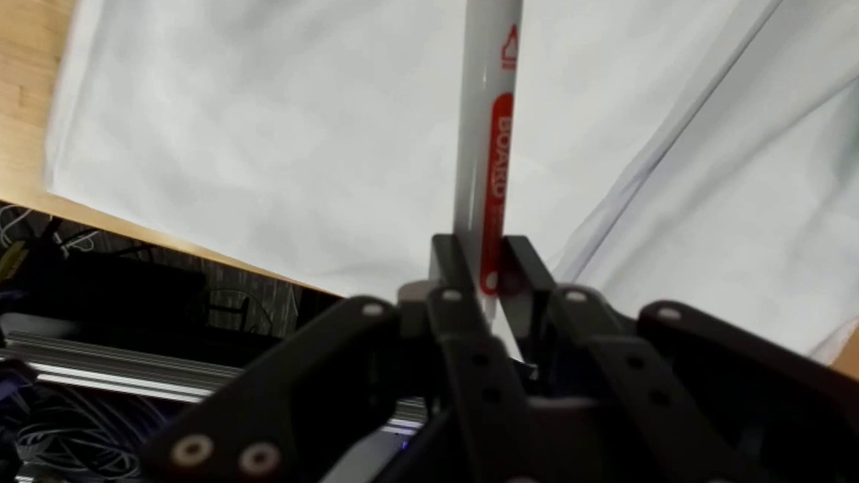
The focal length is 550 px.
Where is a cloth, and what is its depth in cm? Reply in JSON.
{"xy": [268, 132], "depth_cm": 29.0}
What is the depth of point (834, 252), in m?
0.325
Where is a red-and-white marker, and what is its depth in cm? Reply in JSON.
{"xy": [487, 126], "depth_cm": 15.0}
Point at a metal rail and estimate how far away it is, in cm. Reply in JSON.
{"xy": [125, 385], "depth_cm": 45.5}
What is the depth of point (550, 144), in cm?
29.0
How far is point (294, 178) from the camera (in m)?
0.311
